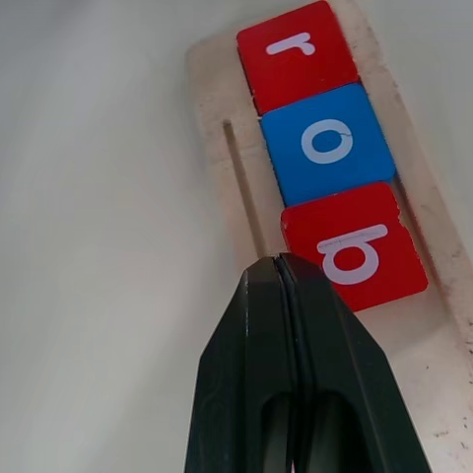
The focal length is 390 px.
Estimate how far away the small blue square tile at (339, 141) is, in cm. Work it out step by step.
Real size ≈ 3.3 cm
Edge pixels: (272, 162), (380, 129)
Size in pixels = √((380 - 272)² + (162 - 129)²) = 113 px
Distance = focal length · real size / size in pixels = 390 · 3.3 / 113 = 11.4 cm
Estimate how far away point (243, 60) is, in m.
0.13
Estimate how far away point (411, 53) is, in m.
0.13
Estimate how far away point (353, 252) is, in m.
0.10
